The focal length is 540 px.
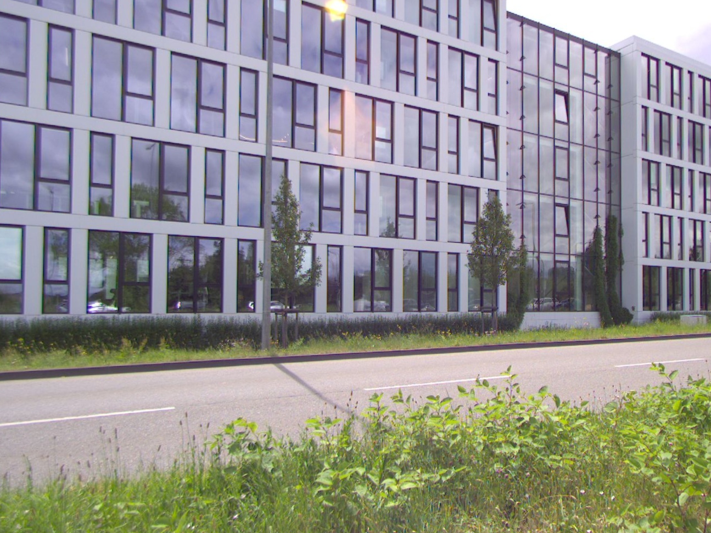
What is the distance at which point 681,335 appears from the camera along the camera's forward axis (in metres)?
16.4

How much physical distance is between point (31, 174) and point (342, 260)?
481 inches

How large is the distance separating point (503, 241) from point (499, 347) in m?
10.8

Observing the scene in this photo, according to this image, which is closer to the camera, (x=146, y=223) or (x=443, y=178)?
(x=146, y=223)

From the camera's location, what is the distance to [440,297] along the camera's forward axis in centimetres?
2762

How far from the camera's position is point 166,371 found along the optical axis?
31.3 ft

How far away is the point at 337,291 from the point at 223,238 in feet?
18.4

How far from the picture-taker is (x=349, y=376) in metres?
9.04

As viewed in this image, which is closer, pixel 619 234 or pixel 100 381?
pixel 100 381

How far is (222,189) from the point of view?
23.0 meters

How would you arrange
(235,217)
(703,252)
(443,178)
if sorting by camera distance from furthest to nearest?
(703,252), (443,178), (235,217)

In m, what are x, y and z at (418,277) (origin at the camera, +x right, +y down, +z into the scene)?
(3.20, 0.54, 27.30)

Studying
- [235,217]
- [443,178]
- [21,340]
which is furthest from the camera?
[443,178]

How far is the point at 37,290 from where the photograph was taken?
20.1 metres

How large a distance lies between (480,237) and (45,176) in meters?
17.1

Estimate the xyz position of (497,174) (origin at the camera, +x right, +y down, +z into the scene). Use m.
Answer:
(7.93, -4.91, 29.78)

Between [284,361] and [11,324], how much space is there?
41.8ft

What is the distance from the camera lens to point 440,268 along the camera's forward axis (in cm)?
2773

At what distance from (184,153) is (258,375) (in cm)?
1582

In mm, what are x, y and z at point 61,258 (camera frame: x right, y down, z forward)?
(-10486, -264, 20524)

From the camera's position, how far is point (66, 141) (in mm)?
20896

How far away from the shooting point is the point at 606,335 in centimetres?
1562
